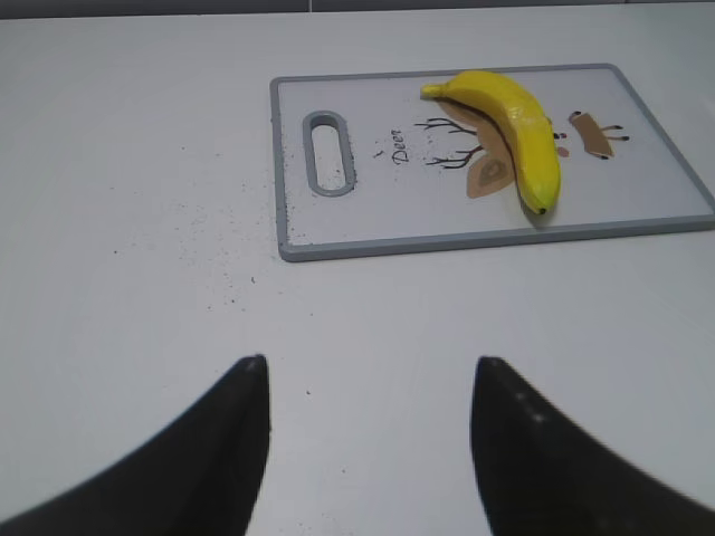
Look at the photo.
Looking through the wrist camera, the vertical separation between the gripper's forward line and the banana at column 487, row 92 is 3 cm up.
Counting only the direction the gripper points, the cutting board at column 413, row 178 is ahead of the jaw tips by 36 cm.
The forward distance from the fingertips along the tool axis to the banana at column 487, row 92 is 42 cm.
